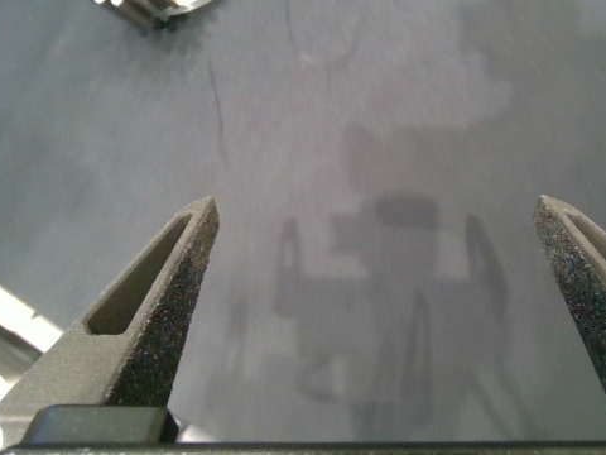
Which is at a greater distance from the camera, pixel (138, 343) or pixel (467, 187)?
a) pixel (138, 343)
b) pixel (467, 187)
=> b
Which has the larger distance to the camera, pixel (126, 110) or pixel (75, 411)?
a) pixel (126, 110)
b) pixel (75, 411)
=> a
How distant is pixel (71, 154) from pixel (299, 288)?
a) 16.7 centimetres
b) 32.1 centimetres
=> a
